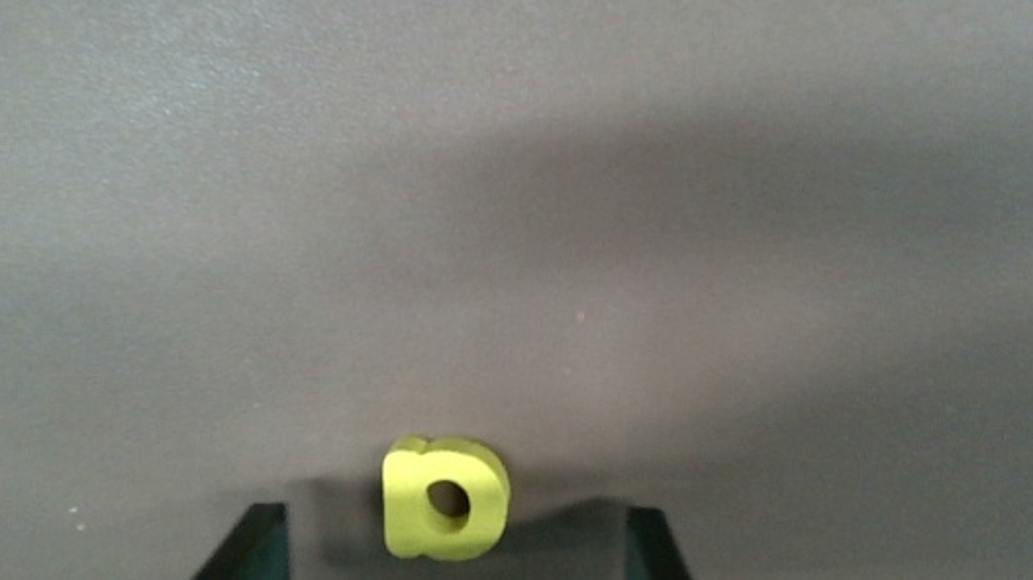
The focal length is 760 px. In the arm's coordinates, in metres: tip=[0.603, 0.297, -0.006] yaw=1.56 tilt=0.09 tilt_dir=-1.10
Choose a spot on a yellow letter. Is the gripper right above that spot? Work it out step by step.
Yellow letter: at (418, 530)
Spot straight below the gripper: (462, 539)
Gap right in the image ≈ -0.007 m
Gap up in the image ≈ 0.007 m
Image right, in the arm's axes = (cos(yaw), sin(yaw)) = (cos(1.56), sin(1.56)) = (0.011, 1.000)
Image up, in the arm's axes = (-sin(yaw), cos(yaw)) = (-1.000, 0.011)
Move = gap right × image right + gap up × image up = -0.007 × (0.011, 1.000) + 0.007 × (-1.000, 0.011) = (-0.007, -0.007) m
New position = tip + move = (0.603, 0.297) + (-0.007, -0.007) = (0.596, 0.290) m
Length of the move = √((-0.007)² + (-0.007)²) = 0.010 m
Lined up (within 0.02 m)? 0.010 < 0.02, so yes
